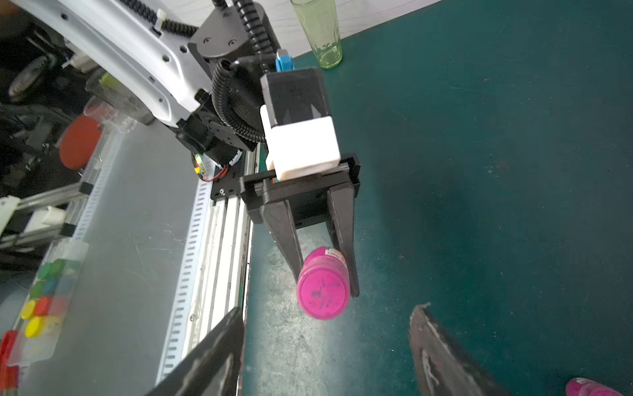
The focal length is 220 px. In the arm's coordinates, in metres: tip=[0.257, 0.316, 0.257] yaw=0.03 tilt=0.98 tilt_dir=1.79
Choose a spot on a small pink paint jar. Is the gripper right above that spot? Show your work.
Small pink paint jar: at (324, 277)
Going straight down, the gripper lands at: (370, 320)
Gap right in the picture: about -0.009 m
Gap up in the picture: about 0.022 m
Picture right, in the arm's axes = (cos(yaw), sin(yaw)) = (cos(0.03), sin(0.03)) = (1.000, 0.030)
Picture up, in the arm's axes = (-sin(yaw), cos(yaw)) = (-0.030, 1.000)
Move = gap right * picture right + gap up * picture up = -0.009 * (1.000, 0.030) + 0.022 * (-0.030, 1.000) = (-0.010, 0.022) m
New position = tip + move = (0.257, 0.316) + (-0.010, 0.022) = (0.247, 0.338) m
Distance to move = sqrt((-0.010)^2 + 0.022^2) = 0.024 m
Lined up (within 0.02 m)? 0.024 >= 0.02, so no
